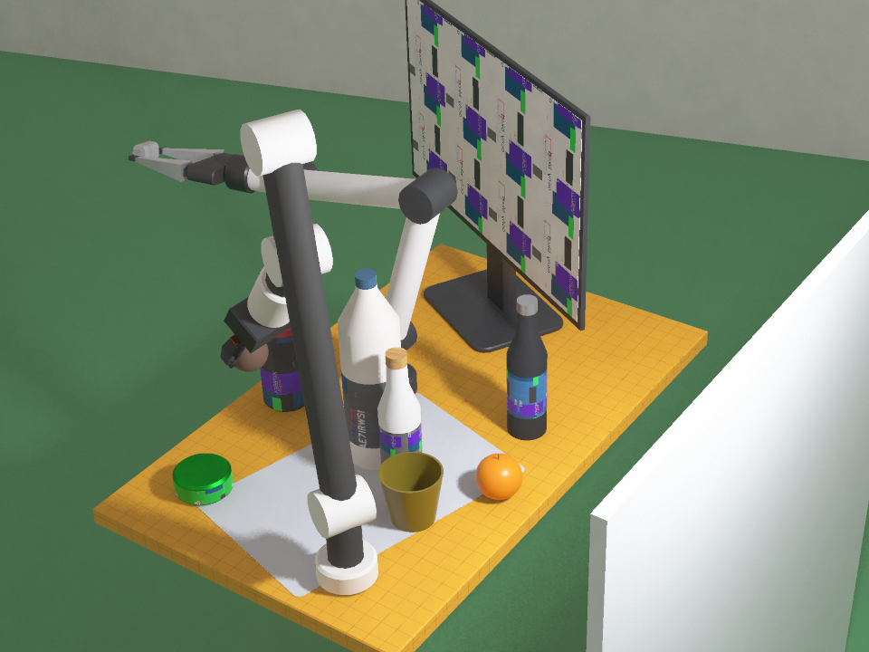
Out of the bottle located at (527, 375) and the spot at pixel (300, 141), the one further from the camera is the bottle located at (527, 375).
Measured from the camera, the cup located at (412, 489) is 2.22 m away.
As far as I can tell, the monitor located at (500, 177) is 2.46 m from the camera.
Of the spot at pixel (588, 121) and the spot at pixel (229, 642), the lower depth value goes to the spot at pixel (588, 121).
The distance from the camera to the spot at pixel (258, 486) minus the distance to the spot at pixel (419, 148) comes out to -0.45 m.
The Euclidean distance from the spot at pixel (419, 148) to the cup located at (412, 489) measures 0.74 m.
